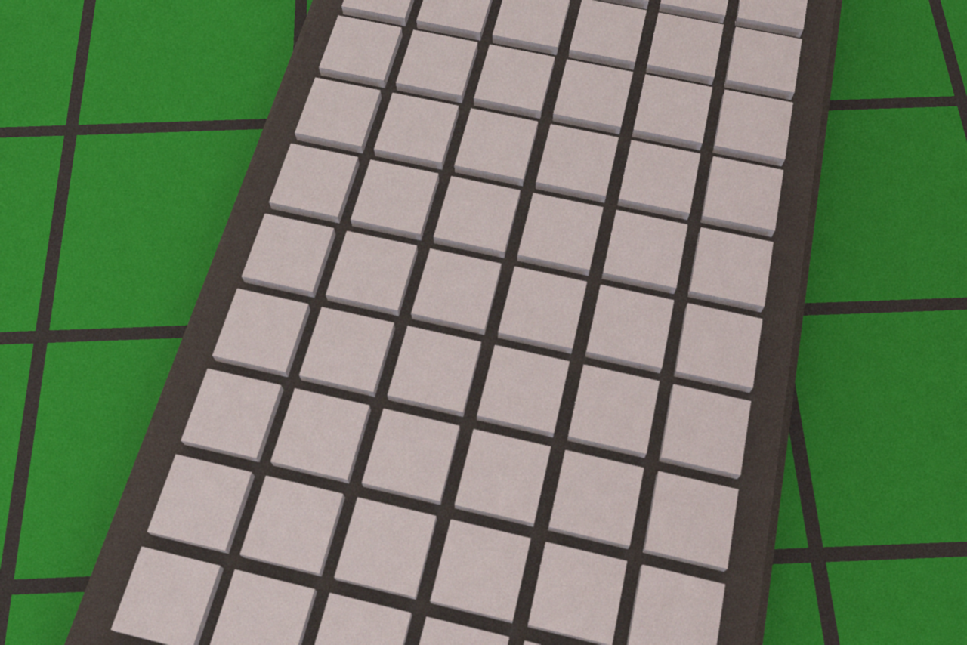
If I'm looking through this camera, how far away is the surface at (697,88)? Roughly is fine. Around 24 cm.
Tell me the distance from the viewpoint to the surface at (523,476). Roughly is fine. Around 21 cm.
Which would the camera see as farther away: the surface at (149,383) or the surface at (512,603)? The surface at (149,383).
Does the surface at (780,429) appear closer to the camera than the surface at (91,193) in this picture? Yes.
Depth estimate for the surface at (257,579), please. Roughly is fine. Around 20 cm.
